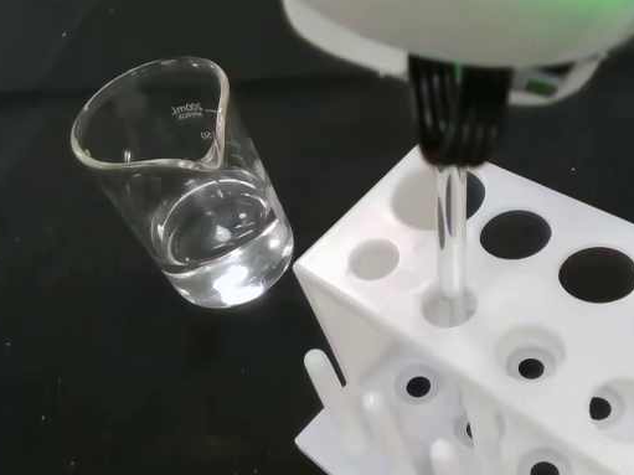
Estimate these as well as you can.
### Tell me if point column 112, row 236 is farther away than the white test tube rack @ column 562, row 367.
yes

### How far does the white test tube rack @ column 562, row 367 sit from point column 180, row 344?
Estimated: 20.4 centimetres.

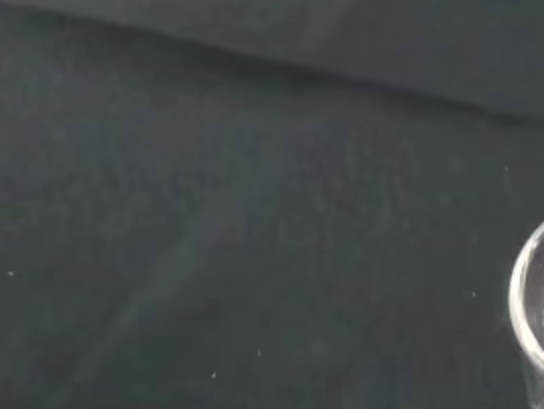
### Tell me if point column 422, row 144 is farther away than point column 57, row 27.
no

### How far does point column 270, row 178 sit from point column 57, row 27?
Estimated: 15.4 centimetres.

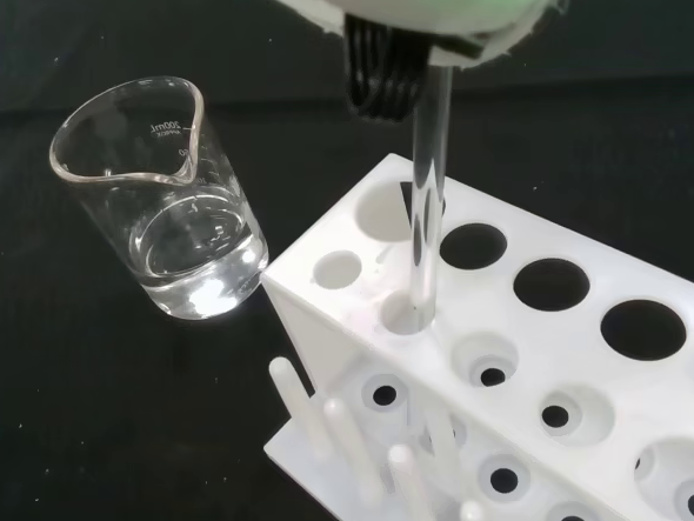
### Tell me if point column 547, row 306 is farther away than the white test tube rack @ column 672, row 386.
yes

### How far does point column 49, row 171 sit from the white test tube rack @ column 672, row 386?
Estimated: 40.4 centimetres.

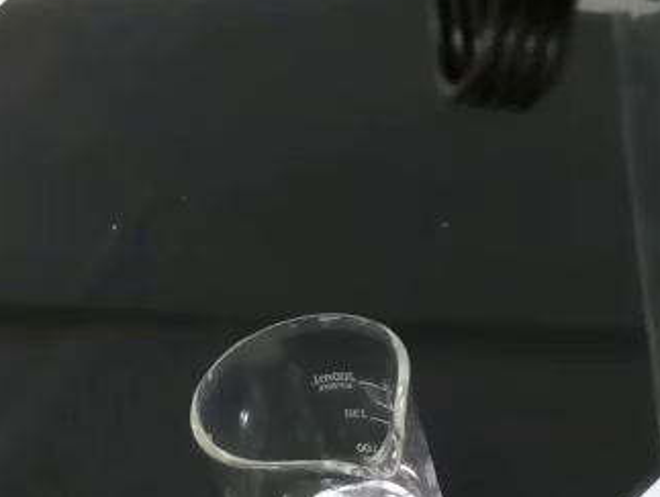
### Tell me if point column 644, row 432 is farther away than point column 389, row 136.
no

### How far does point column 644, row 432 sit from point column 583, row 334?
Estimated: 6.3 centimetres.

